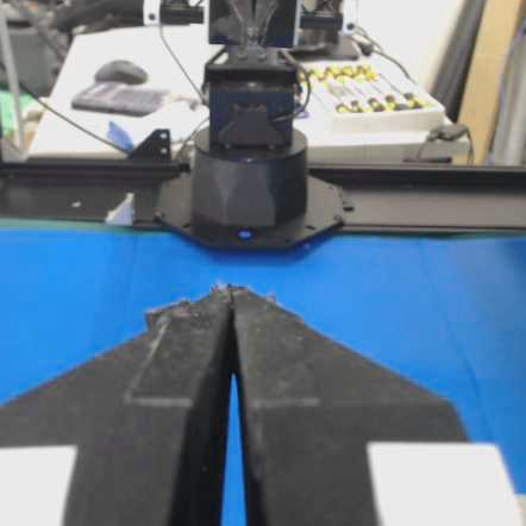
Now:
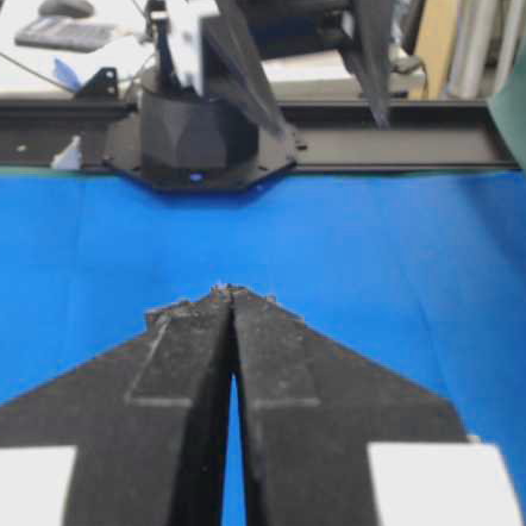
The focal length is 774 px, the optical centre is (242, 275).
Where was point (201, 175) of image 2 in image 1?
[250, 232]
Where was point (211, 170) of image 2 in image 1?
[259, 228]
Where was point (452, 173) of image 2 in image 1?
[500, 235]
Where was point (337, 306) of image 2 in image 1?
[384, 363]
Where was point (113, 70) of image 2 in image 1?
[167, 132]
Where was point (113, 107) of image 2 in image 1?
[166, 167]
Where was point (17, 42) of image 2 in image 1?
[74, 106]
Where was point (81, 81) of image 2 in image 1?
[135, 142]
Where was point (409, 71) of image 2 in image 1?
[454, 138]
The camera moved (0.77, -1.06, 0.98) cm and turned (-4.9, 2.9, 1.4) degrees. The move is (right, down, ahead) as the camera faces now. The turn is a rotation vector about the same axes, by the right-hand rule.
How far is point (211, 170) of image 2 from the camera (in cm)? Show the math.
In image 1: (259, 228)
Lens distortion: small
With the camera's turn undone = (259, 228) rotated by (4.9, -2.9, -1.4) degrees = (218, 161)
Shift in y = 161 − 170 = -9 px, too small to triangulate
Depth ≈ 78.4 cm
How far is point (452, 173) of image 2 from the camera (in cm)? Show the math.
In image 1: (500, 235)
Lens distortion: small
With the camera's turn undone = (500, 235) rotated by (4.9, -2.9, -1.4) degrees = (457, 164)
Shift in y = 164 − 173 = -9 px, too small to triangulate
Depth ≈ 83.3 cm
